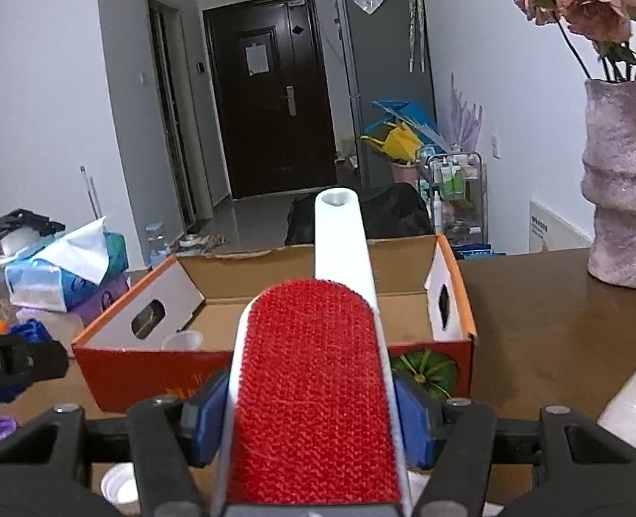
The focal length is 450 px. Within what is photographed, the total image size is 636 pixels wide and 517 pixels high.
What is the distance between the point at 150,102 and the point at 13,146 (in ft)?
3.506

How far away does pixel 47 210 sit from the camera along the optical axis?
8.685 feet

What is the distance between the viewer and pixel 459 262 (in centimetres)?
59.0

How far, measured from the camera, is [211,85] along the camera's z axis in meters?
4.448

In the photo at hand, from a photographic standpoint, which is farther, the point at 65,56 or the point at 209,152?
the point at 209,152

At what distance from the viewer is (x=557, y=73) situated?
3.488 feet

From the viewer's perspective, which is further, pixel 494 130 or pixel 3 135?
pixel 3 135

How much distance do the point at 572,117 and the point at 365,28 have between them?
2.021 meters

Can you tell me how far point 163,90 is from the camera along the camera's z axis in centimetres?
347.3

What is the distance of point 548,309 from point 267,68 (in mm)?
4500

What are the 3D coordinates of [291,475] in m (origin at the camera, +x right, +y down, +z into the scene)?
(-0.006, 0.050, 0.097)

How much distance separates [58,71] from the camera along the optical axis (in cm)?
235.4

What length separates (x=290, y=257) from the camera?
20.85 inches

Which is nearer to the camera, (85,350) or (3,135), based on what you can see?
(85,350)

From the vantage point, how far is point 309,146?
15.295 feet

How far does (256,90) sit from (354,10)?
6.705ft

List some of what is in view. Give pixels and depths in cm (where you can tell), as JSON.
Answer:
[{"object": "box", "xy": [451, 321]}, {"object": "lint brush", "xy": [315, 381], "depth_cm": 12.4}]

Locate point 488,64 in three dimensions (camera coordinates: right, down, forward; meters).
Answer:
(0.696, -0.797, 1.647)
